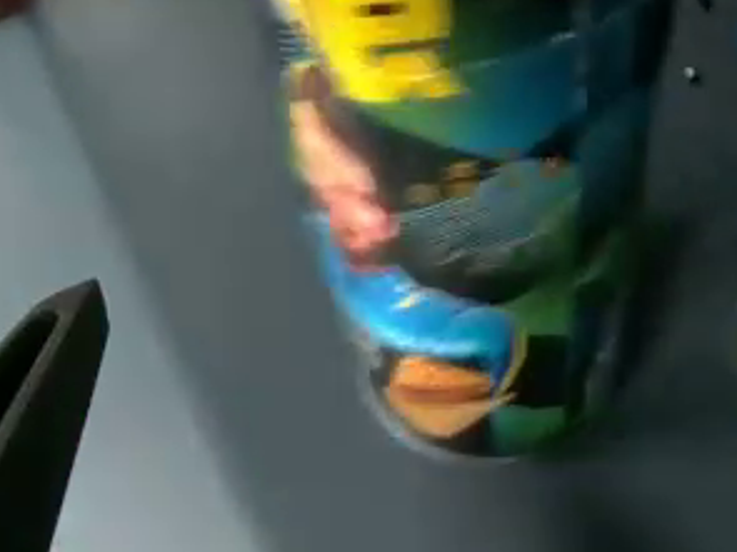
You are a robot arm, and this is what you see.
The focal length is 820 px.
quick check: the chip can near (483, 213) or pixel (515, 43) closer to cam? Pixel (515, 43)
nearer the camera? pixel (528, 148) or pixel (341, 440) Pixel (528, 148)
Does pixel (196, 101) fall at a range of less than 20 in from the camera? Yes
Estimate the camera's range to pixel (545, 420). About 7.4 in
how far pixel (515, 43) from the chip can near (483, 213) About 1.2 in
